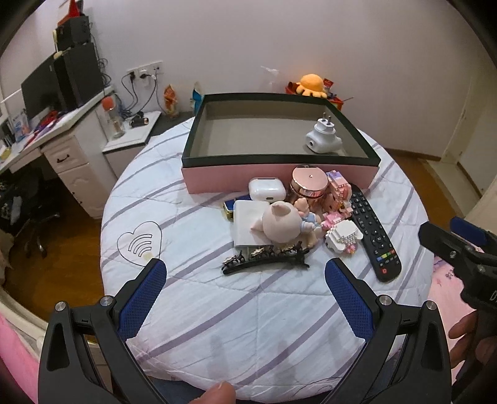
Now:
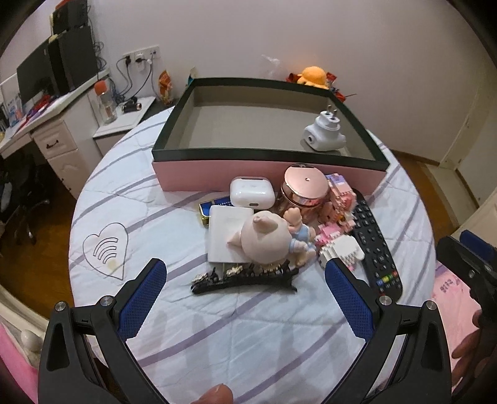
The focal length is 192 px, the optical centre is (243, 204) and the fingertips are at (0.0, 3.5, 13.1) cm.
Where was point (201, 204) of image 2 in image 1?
[225, 201]
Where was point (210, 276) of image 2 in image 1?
[238, 257]
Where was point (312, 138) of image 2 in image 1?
[313, 143]
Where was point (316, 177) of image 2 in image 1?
[317, 174]
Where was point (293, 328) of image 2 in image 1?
[308, 298]
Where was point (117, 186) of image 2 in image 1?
[146, 191]
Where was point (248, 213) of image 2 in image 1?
[265, 205]
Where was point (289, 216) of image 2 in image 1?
[299, 205]
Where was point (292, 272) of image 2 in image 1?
[304, 251]
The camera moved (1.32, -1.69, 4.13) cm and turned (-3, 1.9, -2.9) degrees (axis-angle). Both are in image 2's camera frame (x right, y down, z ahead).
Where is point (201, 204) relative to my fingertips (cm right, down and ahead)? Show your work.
Same point in image 1: (225, 201)
Lens distortion: small
Without the rotation = (225, 201) rotated by (3, -1.9, 2.9) degrees = (219, 190)
Shift in x = 219 - 201 = 18 px
Pixels from centre = 219 - 243 = -24 px
Depth = (focal length * move right - pixels from centre * move ahead) / shift = (192 * 1.32 - (-24) * 4.13) / 18 = (253.44 - (-99.12)) / 18 = 352.56 / 18 = 19.6 cm
Right of the camera = (x - centre x) * depth / focal length = (201 - 243) * 19.6 / 192 = -4.3 cm
Down from the camera = (y - centre y) * depth / focal length = (204 - 204) * 19.6 / 192 = 0.0 cm
Offset = (right, down, depth) - fingertips = (-4.3, 0.0, 19.6) - (0.0, 3.5, 13.1) = (-4.3, -3.5, 6.5) cm
Between the fingers? no
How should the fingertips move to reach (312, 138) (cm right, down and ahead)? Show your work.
Same point in image 1: (313, 143)
Lens distortion: small
Without the rotation = (313, 143) rotated by (3, -1.9, 2.9) degrees = (310, 136)
Shift in x = 310 - 312 = -2 px, too small to triangulate
Estimated depth: about 26.1 cm
Right of the camera: about 10.3 cm
Down from the camera: about -9.8 cm
Offset = (right, down, depth) - fingertips = (10.3, -9.8, 26.1) - (0.0, 3.5, 13.1) = (10.3, -13.3, 13.0) cm
Between the fingers? no
